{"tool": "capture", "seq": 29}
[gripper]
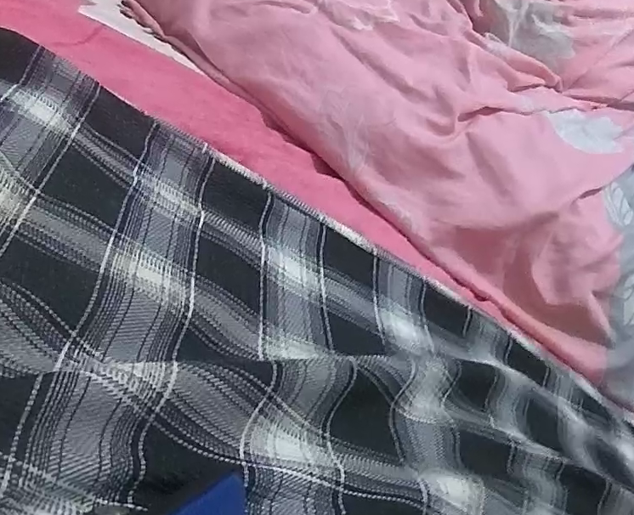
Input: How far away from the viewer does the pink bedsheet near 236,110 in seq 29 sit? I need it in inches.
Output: 15.4
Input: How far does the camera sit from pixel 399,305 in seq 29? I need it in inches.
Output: 12.0
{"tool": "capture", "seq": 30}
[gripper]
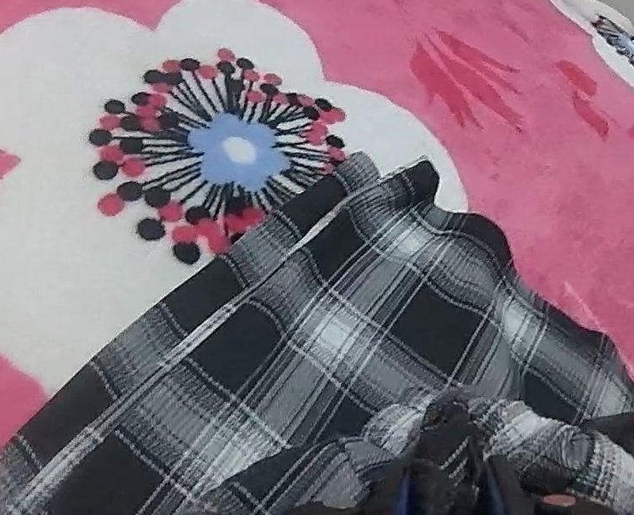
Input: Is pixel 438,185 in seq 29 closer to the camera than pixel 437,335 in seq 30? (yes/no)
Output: No.
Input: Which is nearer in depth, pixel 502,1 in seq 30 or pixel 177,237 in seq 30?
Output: pixel 177,237 in seq 30
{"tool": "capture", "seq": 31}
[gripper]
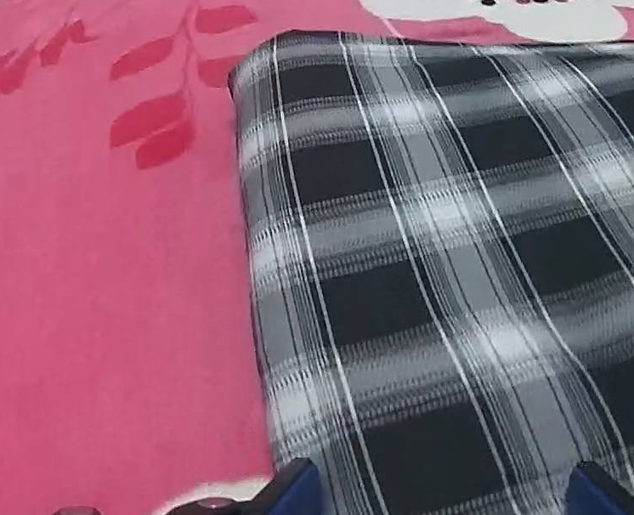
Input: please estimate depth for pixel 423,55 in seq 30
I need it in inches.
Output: 15.9
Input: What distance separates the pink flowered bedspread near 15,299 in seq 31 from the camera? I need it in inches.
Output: 10.0
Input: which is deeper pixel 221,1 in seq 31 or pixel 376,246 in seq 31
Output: pixel 221,1 in seq 31
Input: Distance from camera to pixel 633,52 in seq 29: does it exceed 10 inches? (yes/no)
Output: Yes.
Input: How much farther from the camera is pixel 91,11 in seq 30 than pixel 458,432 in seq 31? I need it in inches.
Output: 5.3
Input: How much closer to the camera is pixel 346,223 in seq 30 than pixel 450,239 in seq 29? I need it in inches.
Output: 6.3
